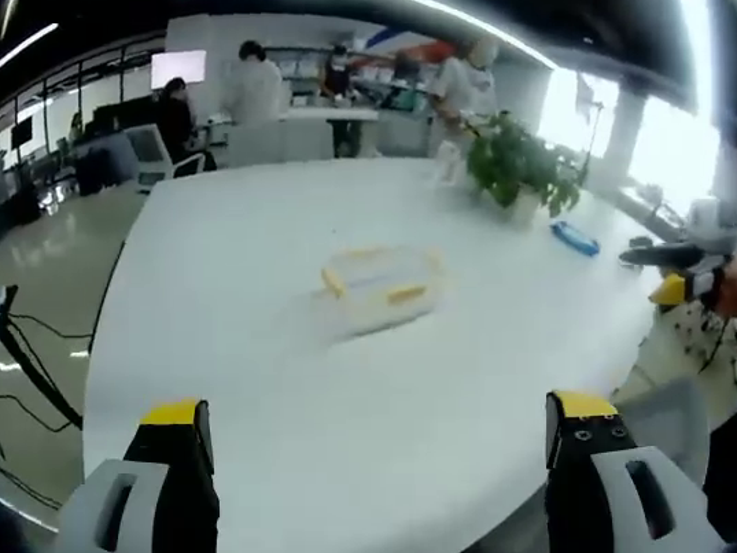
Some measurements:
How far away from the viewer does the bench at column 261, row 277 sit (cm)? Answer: I'd estimate 48.3 cm.
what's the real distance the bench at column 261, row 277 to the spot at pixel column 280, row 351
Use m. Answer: Just about 0.166 m.
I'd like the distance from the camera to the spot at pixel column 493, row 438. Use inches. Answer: Close to 11.3 in.
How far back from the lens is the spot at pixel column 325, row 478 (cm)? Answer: 24.3 cm.
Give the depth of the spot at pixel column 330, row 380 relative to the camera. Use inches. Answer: Maybe 13.5 in.
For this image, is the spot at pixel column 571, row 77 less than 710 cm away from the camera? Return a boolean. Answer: true
